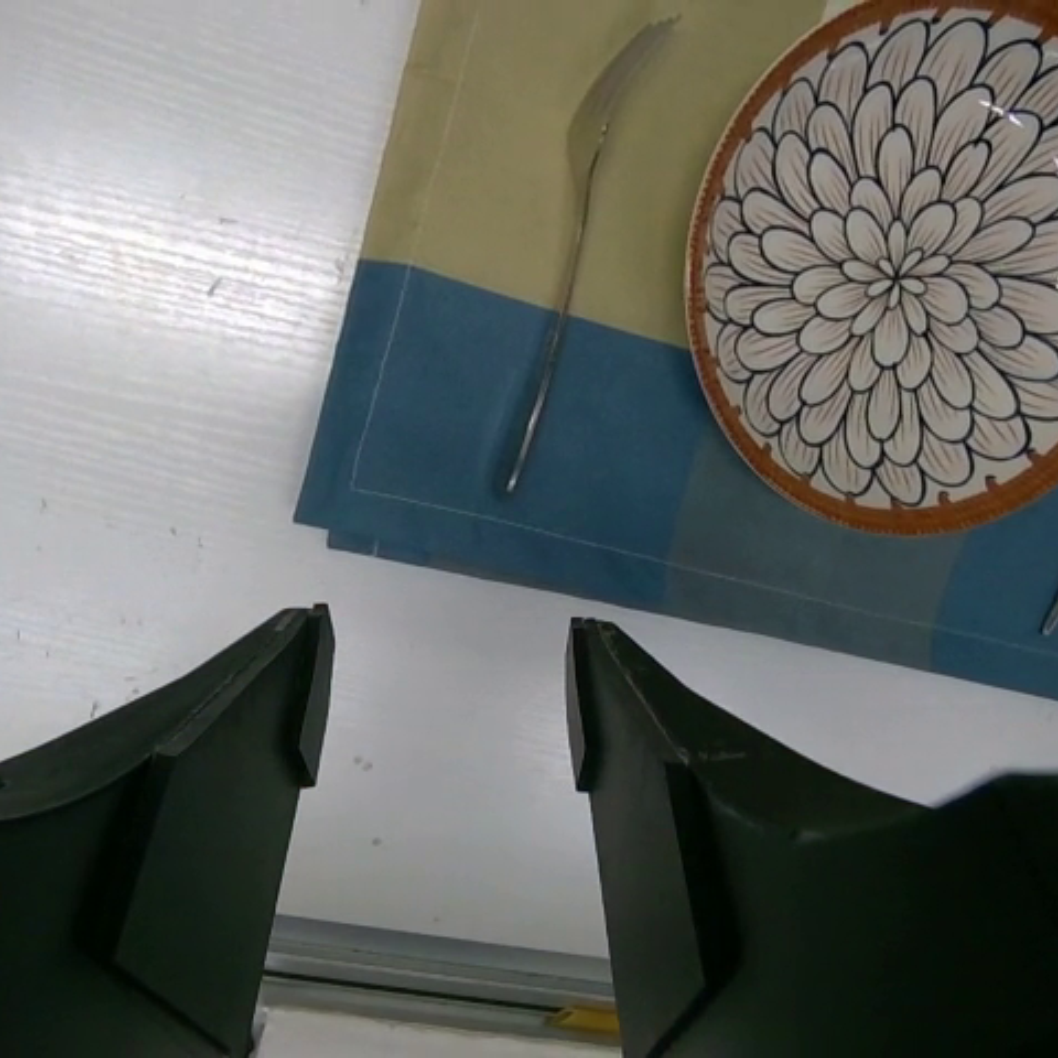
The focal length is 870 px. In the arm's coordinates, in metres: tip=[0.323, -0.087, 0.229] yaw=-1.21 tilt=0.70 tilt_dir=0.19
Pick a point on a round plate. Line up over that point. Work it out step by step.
Round plate: at (935, 254)
Going straight down, the gripper lands at: (393, 477)
Error right in the picture ≈ 0.224 m
Error up in the picture ≈ 0.093 m
Picture right, in the arm's axes = (cos(yaw), sin(yaw)) = (cos(-1.21), sin(-1.21)) = (0.353, -0.936)
Picture up, in the arm's axes = (-sin(yaw), cos(yaw)) = (0.936, 0.353)
Move = error right × picture right + error up × picture up = 0.224 × (0.353, -0.936) + 0.093 × (0.936, 0.353) = (0.166, -0.177) m
New position = tip + move = (0.323, -0.087) + (0.166, -0.177) = (0.489, -0.264) m
Length of the move = √(0.166² + (-0.177)²) = 0.243 m
Lined up before the move (within 0.02 m)? 0.243 ≥ 0.02, so no
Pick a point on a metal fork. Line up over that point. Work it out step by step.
Metal fork: at (594, 120)
Going straight down, the gripper lands at: (393, 477)
Error right in the picture ≈ 0.078 m
Error up in the picture ≈ 0.139 m
Picture right, in the arm's axes = (cos(yaw), sin(yaw)) = (cos(-1.21), sin(-1.21)) = (0.353, -0.936)
Picture up, in the arm's axes = (-sin(yaw), cos(yaw)) = (0.936, 0.353)
Move = error right × picture right + error up × picture up = 0.078 × (0.353, -0.936) + 0.139 × (0.936, 0.353) = (0.158, -0.024) m
New position = tip + move = (0.323, -0.087) + (0.158, -0.024) = (0.481, -0.111) m
Length of the move = √(0.158² + (-0.024)²) = 0.160 m
Lined up before the move (within 0.02 m)? 0.160 ≥ 0.02, so no
